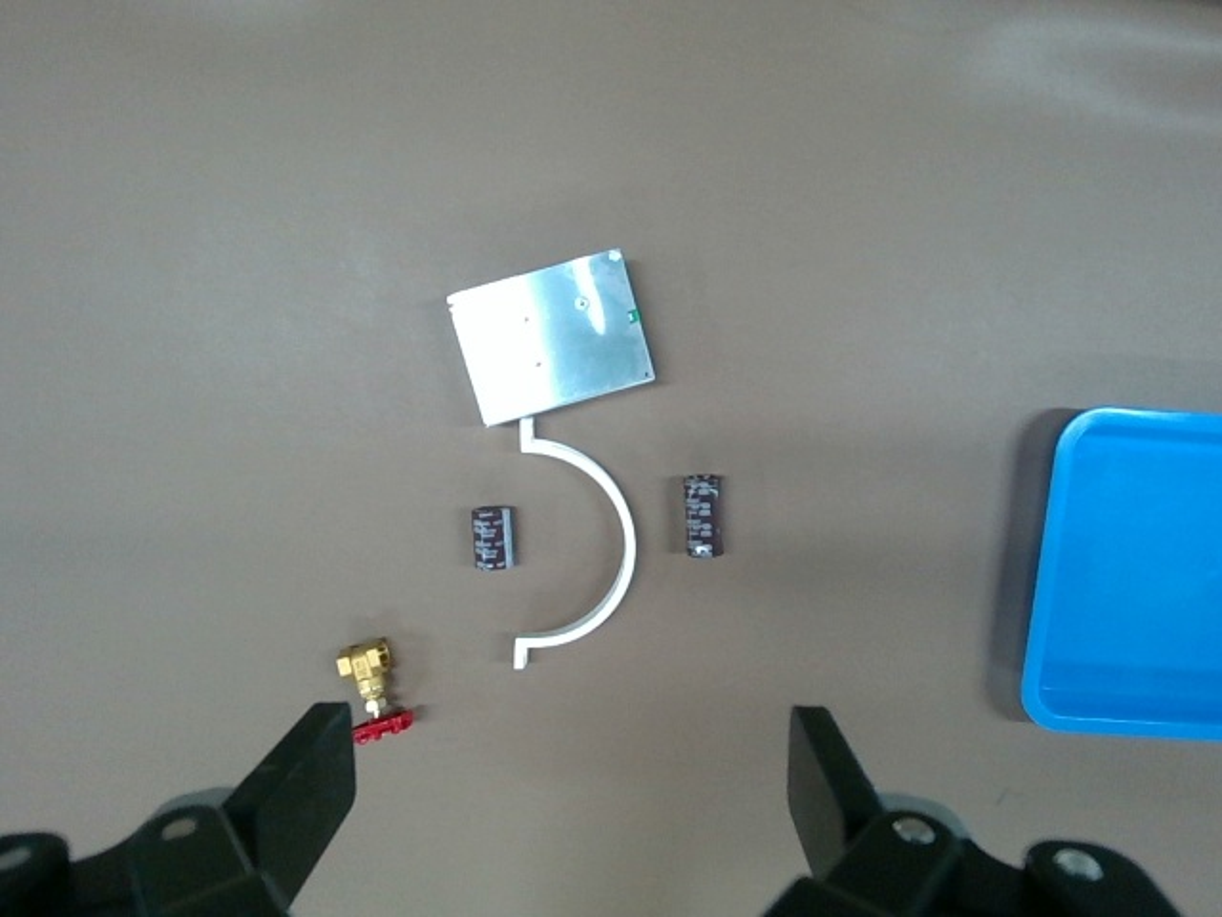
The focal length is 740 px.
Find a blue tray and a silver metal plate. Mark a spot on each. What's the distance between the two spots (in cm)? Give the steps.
Blue tray: at (1127, 616), depth ≈ 61.3 cm
Silver metal plate: at (554, 335), depth ≈ 53.7 cm
Offset in the image plane ≈ 52.1 cm
Depth offset = 61.3 − 53.7 = 7.6 cm
Distance = √(offset in the image plane² + depth offset²) = √(52.1² + 7.6²) = 52.7 cm
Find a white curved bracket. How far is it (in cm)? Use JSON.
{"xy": [531, 447], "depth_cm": 56.1}
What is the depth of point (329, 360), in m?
0.573
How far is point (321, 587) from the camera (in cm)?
59.5
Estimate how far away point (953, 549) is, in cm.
60.5
